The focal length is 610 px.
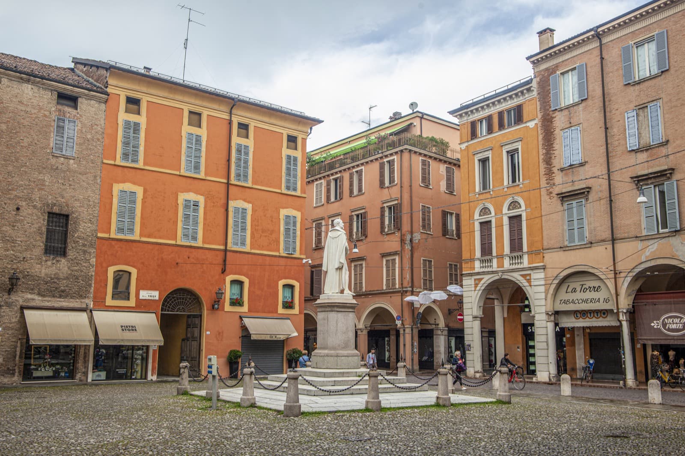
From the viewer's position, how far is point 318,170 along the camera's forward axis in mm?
49312

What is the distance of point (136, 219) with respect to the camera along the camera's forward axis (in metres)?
29.2

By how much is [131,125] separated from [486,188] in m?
19.7

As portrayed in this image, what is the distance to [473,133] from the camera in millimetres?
36406

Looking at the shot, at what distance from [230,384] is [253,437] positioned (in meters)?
14.8

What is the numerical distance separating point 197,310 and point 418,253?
16.3 meters

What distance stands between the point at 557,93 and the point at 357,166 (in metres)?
17.3

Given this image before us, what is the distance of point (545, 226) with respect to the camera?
1252 inches

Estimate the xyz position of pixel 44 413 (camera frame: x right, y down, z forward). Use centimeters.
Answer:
(-788, 489, 1605)

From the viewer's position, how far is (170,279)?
97.9ft

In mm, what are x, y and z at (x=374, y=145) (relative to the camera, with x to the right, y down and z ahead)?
(2396, -6110, 45031)

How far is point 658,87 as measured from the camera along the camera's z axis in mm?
27719

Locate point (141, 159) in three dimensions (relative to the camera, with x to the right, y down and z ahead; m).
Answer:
(-9.88, -3.38, 29.84)

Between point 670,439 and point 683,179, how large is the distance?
17188mm

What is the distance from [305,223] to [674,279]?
27840 millimetres

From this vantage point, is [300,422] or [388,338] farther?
[388,338]

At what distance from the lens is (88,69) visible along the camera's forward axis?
30.5 m

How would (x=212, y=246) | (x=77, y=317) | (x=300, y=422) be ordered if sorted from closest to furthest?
(x=300, y=422) < (x=77, y=317) < (x=212, y=246)

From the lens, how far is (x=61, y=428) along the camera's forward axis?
13266 millimetres

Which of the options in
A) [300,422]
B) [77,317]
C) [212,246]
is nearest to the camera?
[300,422]

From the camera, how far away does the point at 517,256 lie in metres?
33.0

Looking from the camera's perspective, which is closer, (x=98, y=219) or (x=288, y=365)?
(x=98, y=219)
